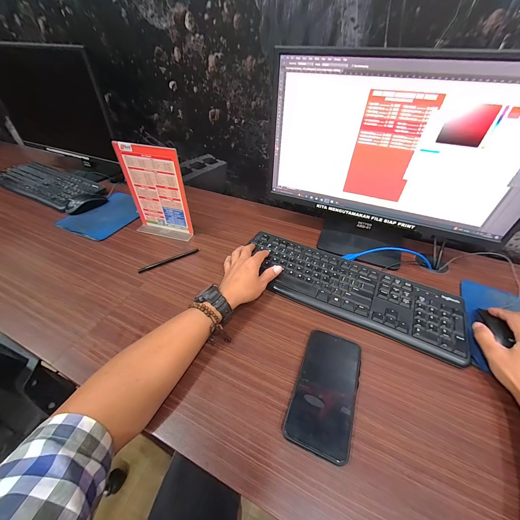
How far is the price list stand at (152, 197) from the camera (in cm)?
54.0
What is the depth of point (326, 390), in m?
0.320
